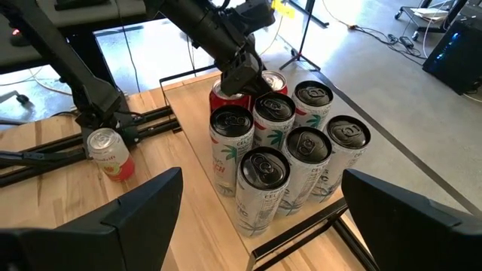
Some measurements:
Going by the picture, should the raspberry can at pixel [109, 153] be shifted right or left to make it less off-centre? -> Right
Splitting the picture with one vertical line so the raspberry can at pixel [109, 153] and the silver can at pixel [347, 131] land on different sides, which side gets the silver can at pixel [347, 131]: right or left? -> Right
